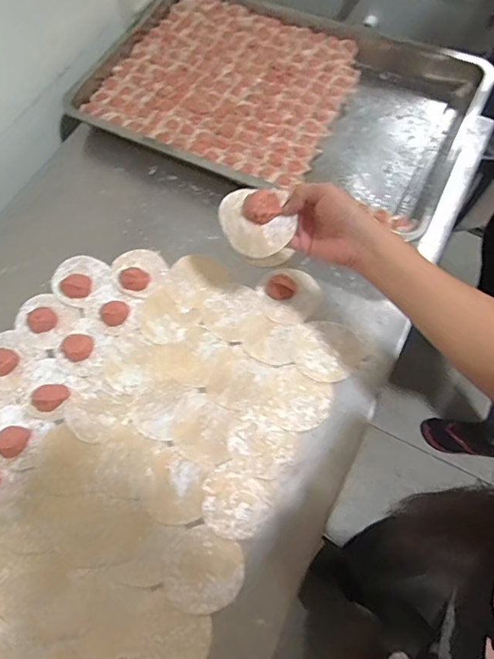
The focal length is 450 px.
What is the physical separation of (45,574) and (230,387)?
277mm

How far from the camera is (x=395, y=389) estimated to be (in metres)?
1.313

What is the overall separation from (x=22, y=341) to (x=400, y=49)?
0.746 m

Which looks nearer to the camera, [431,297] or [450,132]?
[431,297]

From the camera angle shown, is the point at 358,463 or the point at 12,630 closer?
the point at 12,630

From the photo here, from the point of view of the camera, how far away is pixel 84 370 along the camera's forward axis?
0.565m

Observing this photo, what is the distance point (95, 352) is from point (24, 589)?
26.4cm

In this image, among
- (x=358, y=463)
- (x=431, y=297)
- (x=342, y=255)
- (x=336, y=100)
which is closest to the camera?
(x=431, y=297)

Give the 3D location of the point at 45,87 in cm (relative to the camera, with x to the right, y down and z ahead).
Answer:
(-32.4, -38.8, 72.4)

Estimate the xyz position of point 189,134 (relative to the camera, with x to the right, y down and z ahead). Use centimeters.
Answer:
(-8.8, -29.5, 68.6)

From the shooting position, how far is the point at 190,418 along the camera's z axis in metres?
0.540

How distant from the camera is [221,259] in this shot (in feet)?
2.065

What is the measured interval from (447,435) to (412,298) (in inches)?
39.03

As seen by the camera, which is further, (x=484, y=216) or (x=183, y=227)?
(x=484, y=216)

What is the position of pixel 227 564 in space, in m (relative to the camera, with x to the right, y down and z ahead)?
(-0.020, 0.246, 0.477)

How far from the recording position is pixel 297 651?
110.0 cm

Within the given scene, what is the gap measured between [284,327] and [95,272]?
0.270 m

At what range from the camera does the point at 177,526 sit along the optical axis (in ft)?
1.619

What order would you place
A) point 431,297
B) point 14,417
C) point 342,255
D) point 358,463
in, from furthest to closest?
1. point 358,463
2. point 14,417
3. point 342,255
4. point 431,297

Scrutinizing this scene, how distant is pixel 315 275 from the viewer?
61.5 centimetres

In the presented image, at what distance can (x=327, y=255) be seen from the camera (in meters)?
0.467

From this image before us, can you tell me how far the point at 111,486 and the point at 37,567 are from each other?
0.344ft

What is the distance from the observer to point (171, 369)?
56.4cm
